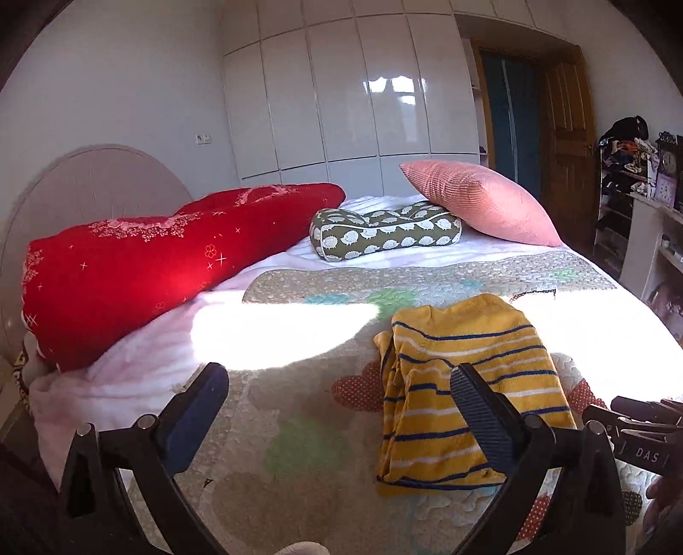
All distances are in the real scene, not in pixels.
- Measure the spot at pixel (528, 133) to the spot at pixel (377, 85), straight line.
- 81 in
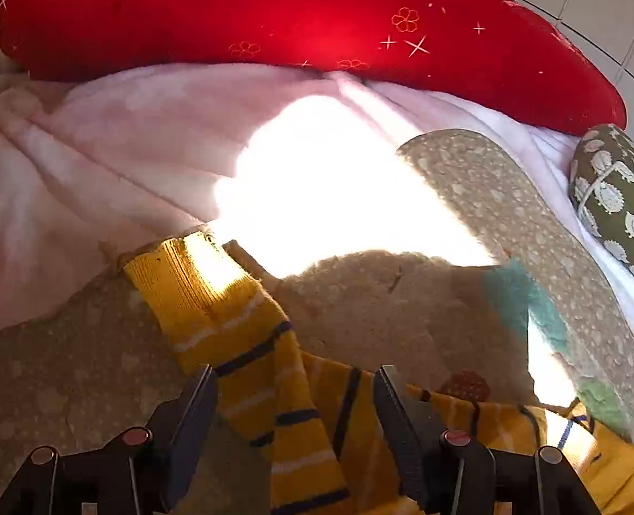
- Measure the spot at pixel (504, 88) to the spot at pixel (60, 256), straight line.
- 20 in
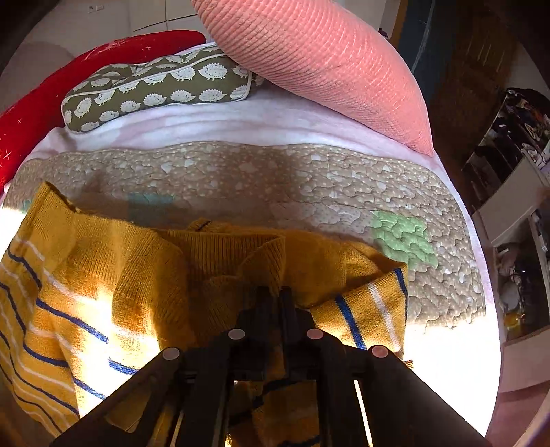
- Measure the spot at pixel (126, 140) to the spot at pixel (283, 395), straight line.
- 14 in
